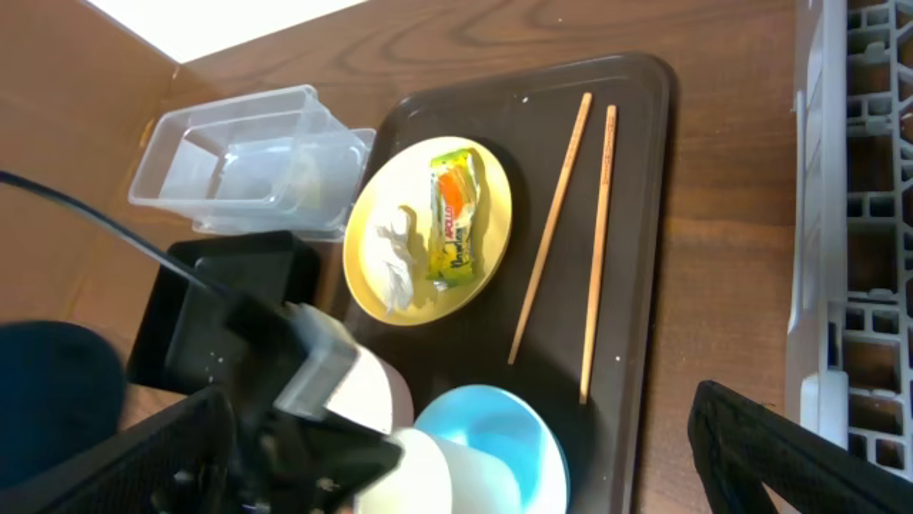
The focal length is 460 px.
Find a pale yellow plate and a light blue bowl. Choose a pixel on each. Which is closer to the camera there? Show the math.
Pale yellow plate: pixel (397, 187), depth ~ 47.2 cm
Light blue bowl: pixel (477, 416), depth ~ 32.6 cm
Compare the depths: 32.6 < 47.2
Closer to the camera: light blue bowl
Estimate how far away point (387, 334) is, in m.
0.428
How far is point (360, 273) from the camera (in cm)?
45.9
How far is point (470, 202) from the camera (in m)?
0.417
